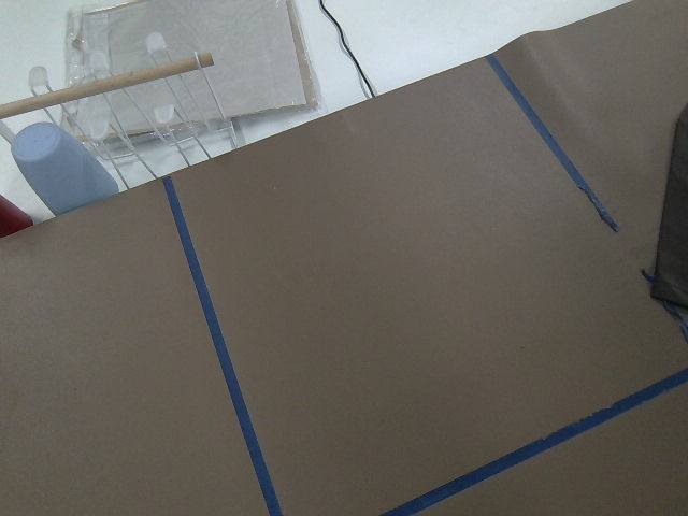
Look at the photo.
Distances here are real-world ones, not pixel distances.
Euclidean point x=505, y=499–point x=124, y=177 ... 0.577 m
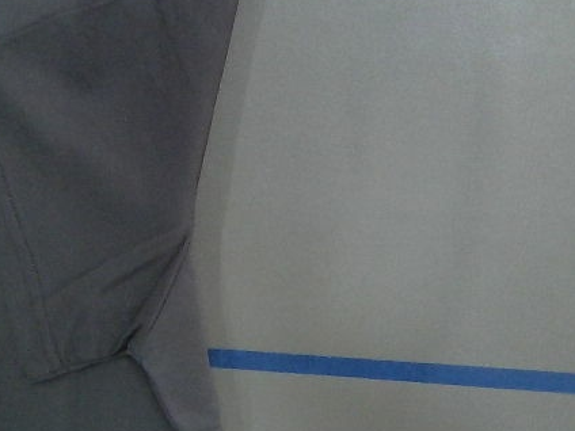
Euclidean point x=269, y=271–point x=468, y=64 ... 0.143 m
